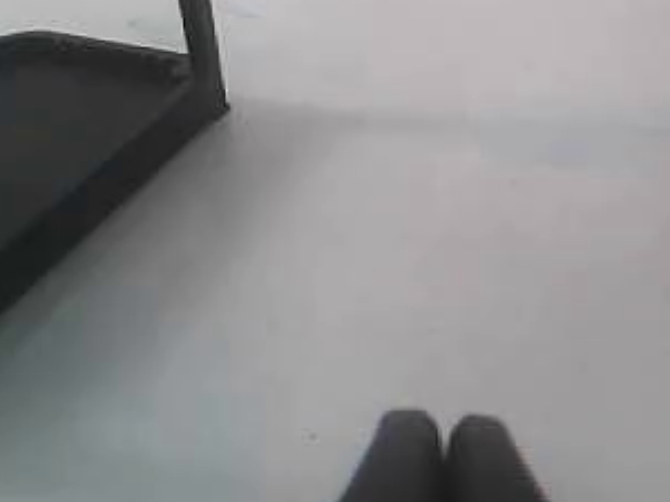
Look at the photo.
Input: How far does the camera sit from the surface at x=264, y=30?
Output: 0.608 m.
Input: How far into the scene is the surface at x=110, y=105, counting from the camera?
Output: 0.516 m.
Input: I'd like the distance from the camera to the surface at x=106, y=41.
Output: 0.560 m.
Input: What's the depth to the surface at x=628, y=375?
Output: 0.354 m.
Input: Is the surface at x=590, y=25 nearer to the camera than the surface at x=360, y=195, or the other way round?
Output: The surface at x=360, y=195.
Input: Does the surface at x=398, y=143 lie beyond 0.4 m of the camera?
Output: Yes.
Input: Measure the straight-line distance from the surface at x=398, y=143 to the surface at x=110, y=105.
Output: 0.134 m.
